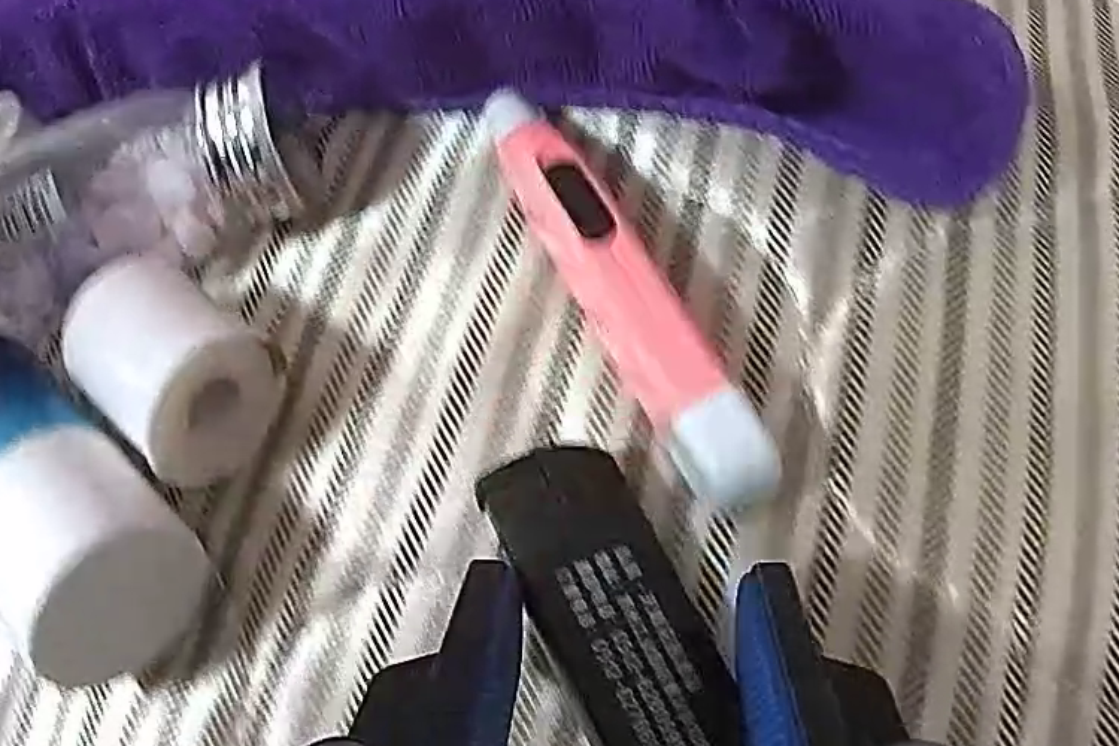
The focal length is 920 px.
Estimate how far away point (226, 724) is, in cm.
13.0
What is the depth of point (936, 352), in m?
0.14
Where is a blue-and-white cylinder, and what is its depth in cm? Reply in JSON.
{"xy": [36, 478], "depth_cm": 11.8}
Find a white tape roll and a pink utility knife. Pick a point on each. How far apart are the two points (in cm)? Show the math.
White tape roll: at (170, 373), depth ≈ 12.9 cm
Pink utility knife: at (625, 299), depth ≈ 14.0 cm
Difference across the image ≈ 7.1 cm
Depth difference = 14.0 - 12.9 = 1.1 cm
Total distance = √(difference across the image² + depth difference²) = √(7.1² + 1.1²) = 7.2 cm
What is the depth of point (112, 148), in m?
0.15
